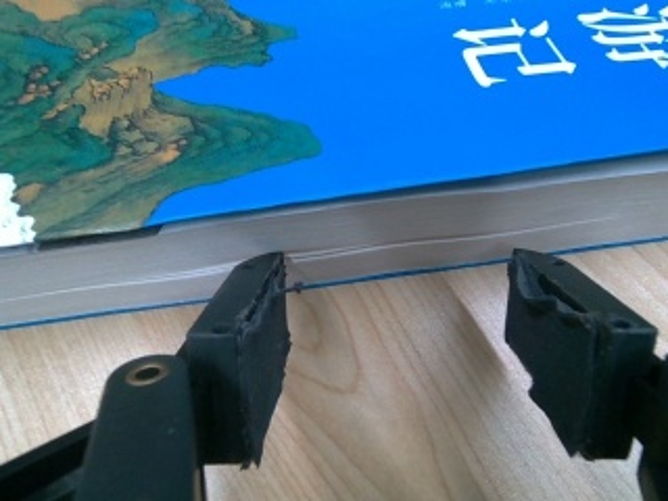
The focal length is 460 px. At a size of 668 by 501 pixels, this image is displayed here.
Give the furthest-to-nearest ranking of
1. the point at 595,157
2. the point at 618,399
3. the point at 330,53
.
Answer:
1. the point at 330,53
2. the point at 595,157
3. the point at 618,399

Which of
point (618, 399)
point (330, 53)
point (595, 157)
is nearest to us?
point (618, 399)

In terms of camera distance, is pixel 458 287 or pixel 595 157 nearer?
pixel 595 157

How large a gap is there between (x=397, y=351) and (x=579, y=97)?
0.071m

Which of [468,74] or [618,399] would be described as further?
[468,74]

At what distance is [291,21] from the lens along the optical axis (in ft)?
0.366

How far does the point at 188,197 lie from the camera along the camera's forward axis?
3.50 inches

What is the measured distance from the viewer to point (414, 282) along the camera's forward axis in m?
0.119

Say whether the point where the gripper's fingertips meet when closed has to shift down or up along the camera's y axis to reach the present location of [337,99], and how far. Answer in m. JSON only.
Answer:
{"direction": "up", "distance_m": 0.039}

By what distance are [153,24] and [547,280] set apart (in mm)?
107

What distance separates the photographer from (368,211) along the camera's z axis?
9.3cm

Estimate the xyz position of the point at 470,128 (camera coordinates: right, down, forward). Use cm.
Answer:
(2.8, -2.5, 9.2)

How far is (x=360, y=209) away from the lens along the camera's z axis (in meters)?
0.092

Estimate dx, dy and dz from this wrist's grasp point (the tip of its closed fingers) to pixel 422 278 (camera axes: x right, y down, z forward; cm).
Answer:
(0.9, 0.1, 0.8)

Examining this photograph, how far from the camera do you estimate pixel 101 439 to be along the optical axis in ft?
0.173

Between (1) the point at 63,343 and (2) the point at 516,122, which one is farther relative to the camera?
(1) the point at 63,343

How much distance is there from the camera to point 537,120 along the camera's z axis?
0.091 m

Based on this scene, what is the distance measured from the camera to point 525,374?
10.9cm

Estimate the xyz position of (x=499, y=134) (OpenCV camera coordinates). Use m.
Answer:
(0.034, -0.023, 0.090)

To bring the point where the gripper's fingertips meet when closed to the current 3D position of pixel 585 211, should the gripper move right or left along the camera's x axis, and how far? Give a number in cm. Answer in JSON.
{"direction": "right", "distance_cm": 4.4}

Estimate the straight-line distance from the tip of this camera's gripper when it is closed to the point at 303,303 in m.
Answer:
0.024

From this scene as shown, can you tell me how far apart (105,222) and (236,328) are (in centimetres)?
4.0

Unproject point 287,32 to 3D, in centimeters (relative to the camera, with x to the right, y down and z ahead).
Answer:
(-1.1, -5.3, 11.0)

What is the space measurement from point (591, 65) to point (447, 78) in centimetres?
3.3

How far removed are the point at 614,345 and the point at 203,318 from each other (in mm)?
59

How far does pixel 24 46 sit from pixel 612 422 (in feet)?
0.467

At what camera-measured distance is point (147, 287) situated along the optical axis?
10.9 cm
